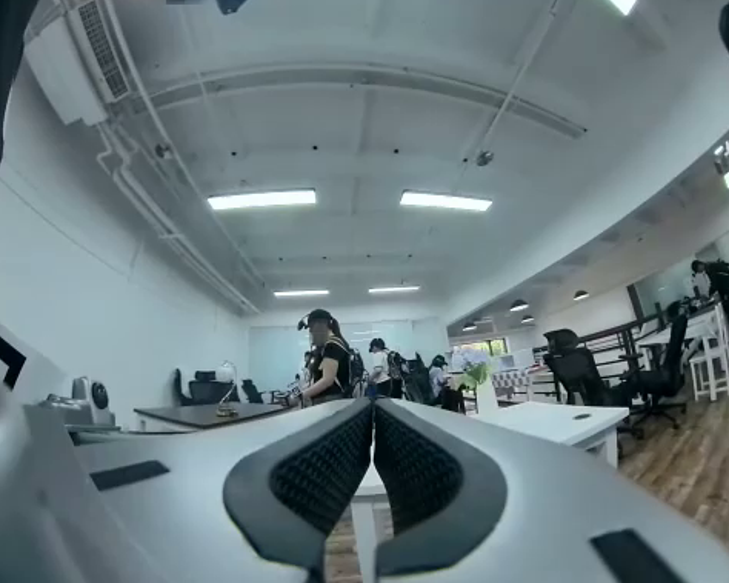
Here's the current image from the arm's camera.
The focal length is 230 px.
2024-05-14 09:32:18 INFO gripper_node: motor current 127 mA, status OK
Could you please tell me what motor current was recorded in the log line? The recorded motor current was 127 mA.
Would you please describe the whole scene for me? This is a wide, fisheye-like view of a bright office with white walls, ceiling lights and exposed pipes, seen from behind a gripper with two dark, textured fingers. Several people in dark caps stand or work around the room, some wearing backpacks. There are desks, black office chairs and a white vase of pale flowers.
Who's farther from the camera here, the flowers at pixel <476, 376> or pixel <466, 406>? Pixel <466, 406>
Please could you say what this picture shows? It shows a gripper's view of a bright office where several people are working among desks and chairs.
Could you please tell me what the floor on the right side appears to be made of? Wood or wood-look planks.
